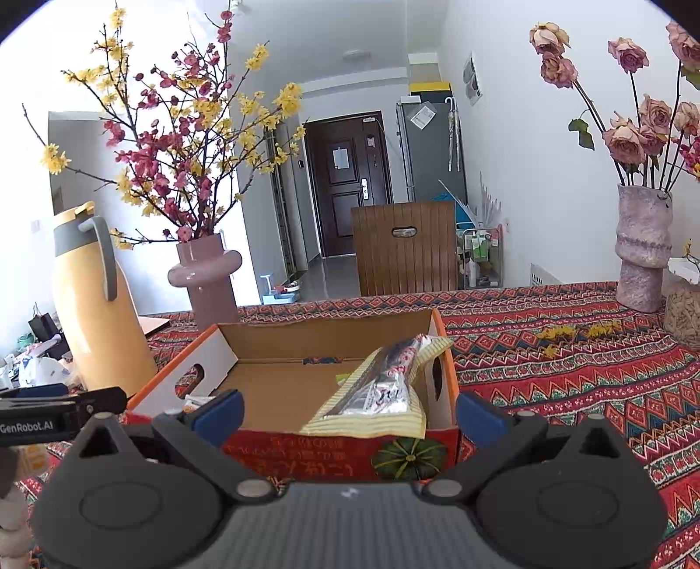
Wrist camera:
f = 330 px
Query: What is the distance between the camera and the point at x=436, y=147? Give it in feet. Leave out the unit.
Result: 8.7
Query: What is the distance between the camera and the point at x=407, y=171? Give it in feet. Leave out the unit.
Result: 9.2
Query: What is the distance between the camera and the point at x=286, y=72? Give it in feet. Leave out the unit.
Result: 10.9
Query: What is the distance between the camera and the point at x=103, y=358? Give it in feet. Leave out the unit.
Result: 1.3
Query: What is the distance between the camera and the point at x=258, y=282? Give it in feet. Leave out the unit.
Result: 9.8
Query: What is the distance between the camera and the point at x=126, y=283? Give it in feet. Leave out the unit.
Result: 1.4
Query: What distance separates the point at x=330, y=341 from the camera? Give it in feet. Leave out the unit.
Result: 1.5
